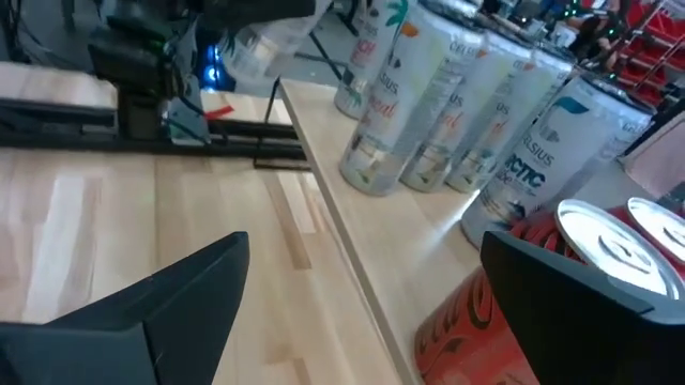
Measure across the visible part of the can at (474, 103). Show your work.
True span ≈ 15.3 cm
Opposite edges: (423, 191), (514, 35)
Span in the image = √((514 - 423)² + (191 - 35)²) = 181 px
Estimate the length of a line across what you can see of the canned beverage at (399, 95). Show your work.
True span ≈ 5.3 cm
Opposite edges: (375, 82), (436, 115)
Span in the image = √((436 - 375)² + (115 - 82)²) = 69 px
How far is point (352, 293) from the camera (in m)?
0.409
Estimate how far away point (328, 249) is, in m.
0.447
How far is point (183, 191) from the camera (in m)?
0.432
